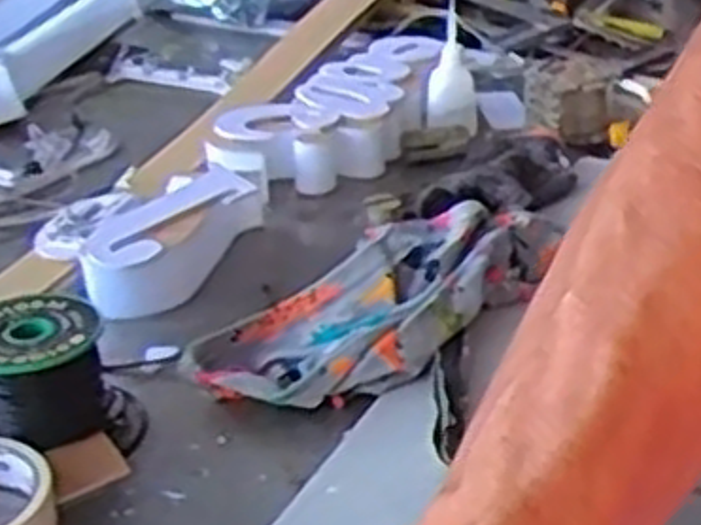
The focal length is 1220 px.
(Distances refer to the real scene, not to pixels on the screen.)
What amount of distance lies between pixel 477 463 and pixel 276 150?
63.4 cm

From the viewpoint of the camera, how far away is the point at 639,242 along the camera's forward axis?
30.7 cm

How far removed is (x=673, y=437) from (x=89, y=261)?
0.530 m

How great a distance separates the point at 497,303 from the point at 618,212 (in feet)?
1.418

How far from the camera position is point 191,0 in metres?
1.302

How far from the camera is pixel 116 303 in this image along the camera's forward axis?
0.765 m

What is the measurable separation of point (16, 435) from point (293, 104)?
0.405 meters

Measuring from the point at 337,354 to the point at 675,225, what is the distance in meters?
0.388

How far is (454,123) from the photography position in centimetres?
102.4

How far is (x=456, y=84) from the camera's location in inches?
39.90

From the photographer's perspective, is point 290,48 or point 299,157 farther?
point 290,48

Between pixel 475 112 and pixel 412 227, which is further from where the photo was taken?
pixel 475 112

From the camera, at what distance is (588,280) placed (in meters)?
0.311

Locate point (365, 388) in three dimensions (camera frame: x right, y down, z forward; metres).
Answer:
(0.009, 0.069, 0.679)

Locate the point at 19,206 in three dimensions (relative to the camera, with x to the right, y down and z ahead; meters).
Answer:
(-0.228, -0.039, 0.914)

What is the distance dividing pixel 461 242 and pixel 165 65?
514 millimetres

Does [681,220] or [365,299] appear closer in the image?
[681,220]

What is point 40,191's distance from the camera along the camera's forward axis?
36.81 inches

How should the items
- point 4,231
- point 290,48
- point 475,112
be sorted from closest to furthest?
point 4,231
point 475,112
point 290,48

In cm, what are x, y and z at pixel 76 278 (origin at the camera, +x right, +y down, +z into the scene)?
(-16.4, 1.0, 78.6)

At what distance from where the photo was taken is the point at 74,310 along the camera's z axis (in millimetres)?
662

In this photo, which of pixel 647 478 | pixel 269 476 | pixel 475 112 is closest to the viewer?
pixel 647 478

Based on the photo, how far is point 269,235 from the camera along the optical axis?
89.9cm
